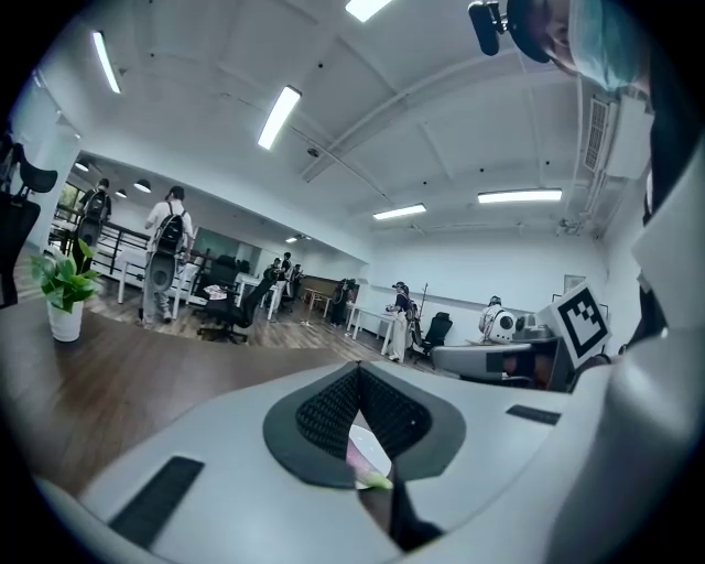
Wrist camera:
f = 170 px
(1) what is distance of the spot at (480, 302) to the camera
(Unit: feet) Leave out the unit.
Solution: 9.4
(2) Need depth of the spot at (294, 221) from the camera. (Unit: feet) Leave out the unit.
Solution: 11.7
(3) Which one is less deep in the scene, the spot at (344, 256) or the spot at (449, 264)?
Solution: spot at (449, 264)
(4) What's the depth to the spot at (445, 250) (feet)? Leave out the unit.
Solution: 11.8
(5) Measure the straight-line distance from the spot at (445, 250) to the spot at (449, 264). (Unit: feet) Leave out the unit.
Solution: 1.2
